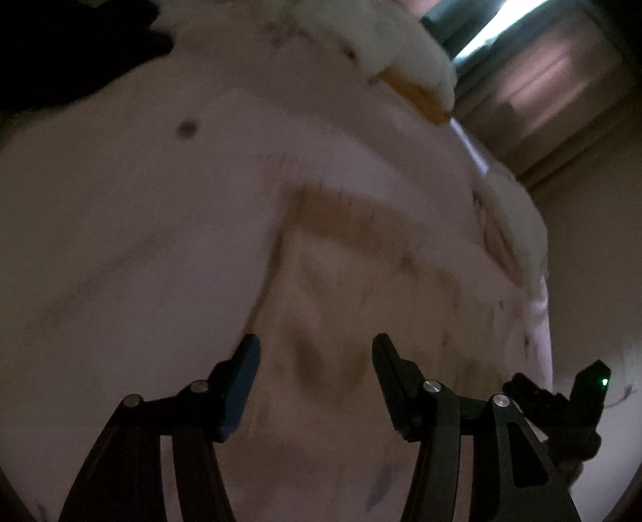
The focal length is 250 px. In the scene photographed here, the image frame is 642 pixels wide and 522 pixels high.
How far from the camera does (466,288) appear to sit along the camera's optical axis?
32.2cm

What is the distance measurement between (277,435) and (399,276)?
7.41 inches

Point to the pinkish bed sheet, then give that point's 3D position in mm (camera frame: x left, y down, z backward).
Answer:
[141,241], at (112, -21, -123)

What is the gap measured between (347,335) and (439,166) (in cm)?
38.2

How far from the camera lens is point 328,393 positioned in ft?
0.503

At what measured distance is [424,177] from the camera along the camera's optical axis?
15.04 inches

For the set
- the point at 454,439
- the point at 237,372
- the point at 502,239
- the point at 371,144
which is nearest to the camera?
the point at 454,439

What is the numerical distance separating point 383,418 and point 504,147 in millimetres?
1495

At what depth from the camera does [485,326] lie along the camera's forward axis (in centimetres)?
31.7

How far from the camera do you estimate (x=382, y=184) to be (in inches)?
11.87

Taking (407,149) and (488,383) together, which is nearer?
(488,383)

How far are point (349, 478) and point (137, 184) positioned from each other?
0.257 meters

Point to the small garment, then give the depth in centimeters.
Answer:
(361, 289), 21.1 centimeters

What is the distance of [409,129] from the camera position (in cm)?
37.1

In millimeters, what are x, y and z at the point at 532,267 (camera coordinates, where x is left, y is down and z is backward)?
(-474, -16, -407)

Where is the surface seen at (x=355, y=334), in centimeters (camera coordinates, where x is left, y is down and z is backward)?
(-2.6, 4.6, -18.7)

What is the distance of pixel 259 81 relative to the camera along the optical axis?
279mm

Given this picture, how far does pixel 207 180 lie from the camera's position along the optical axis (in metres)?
0.167

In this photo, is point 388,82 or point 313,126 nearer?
point 313,126
